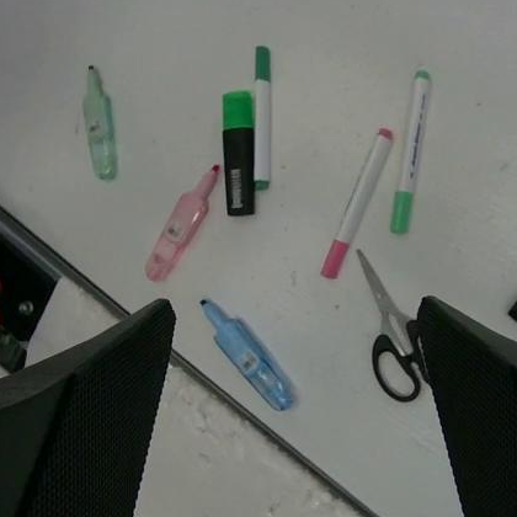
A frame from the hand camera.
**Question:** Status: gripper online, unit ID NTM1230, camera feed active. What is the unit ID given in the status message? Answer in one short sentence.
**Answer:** The unit ID is NTM1230.

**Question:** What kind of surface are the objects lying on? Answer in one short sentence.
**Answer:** They are lying on a flat, whitish surface that looks like a tabletop.

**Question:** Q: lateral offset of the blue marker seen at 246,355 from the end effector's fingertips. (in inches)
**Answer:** left by 1.6 inches

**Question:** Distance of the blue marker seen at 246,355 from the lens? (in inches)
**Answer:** ~15.3 inches

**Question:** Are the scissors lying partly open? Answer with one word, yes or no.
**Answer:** Yes

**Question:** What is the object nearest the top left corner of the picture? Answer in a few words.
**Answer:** A translucent green marker

